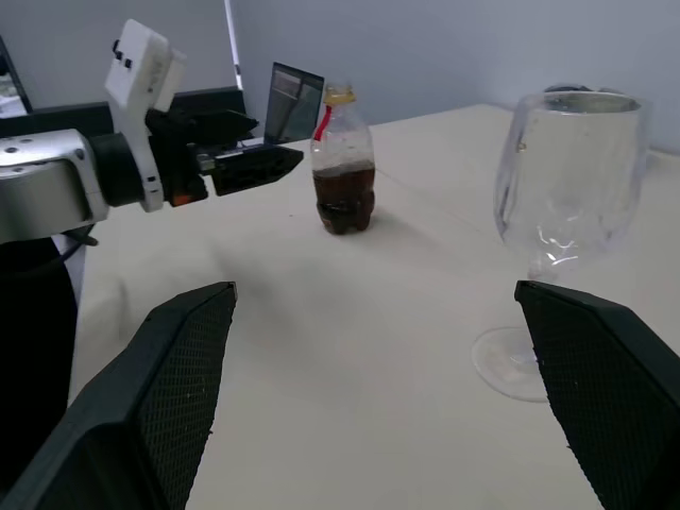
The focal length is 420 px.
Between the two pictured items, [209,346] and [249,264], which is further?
[249,264]

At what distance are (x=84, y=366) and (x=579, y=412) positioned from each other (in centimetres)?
33.5

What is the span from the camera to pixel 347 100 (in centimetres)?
37.3

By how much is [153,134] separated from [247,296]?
0.151 m

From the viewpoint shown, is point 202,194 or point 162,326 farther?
point 202,194

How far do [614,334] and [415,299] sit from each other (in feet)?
0.927

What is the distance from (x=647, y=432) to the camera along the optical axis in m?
0.062

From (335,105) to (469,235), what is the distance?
7.43 inches

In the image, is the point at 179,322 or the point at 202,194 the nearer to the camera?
the point at 179,322

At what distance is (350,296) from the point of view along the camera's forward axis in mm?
358

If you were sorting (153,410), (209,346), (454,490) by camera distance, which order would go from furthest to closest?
1. (454,490)
2. (209,346)
3. (153,410)

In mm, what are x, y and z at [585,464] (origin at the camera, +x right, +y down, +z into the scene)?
(46, 38, 76)

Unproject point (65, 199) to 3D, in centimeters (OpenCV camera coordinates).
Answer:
(-17.2, -3.6, 26.6)

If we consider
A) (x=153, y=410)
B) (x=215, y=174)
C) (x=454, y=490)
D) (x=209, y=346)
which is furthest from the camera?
(x=215, y=174)

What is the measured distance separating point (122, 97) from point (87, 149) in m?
0.042

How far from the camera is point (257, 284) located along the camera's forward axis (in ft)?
1.244

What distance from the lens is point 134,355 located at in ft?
0.215

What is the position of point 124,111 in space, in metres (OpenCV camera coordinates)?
(-0.133, -0.092, 0.264)

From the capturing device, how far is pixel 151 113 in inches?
10.90

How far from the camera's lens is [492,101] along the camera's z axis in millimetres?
816

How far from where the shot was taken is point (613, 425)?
6.9 centimetres

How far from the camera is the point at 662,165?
0.549m

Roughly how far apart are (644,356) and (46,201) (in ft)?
0.992
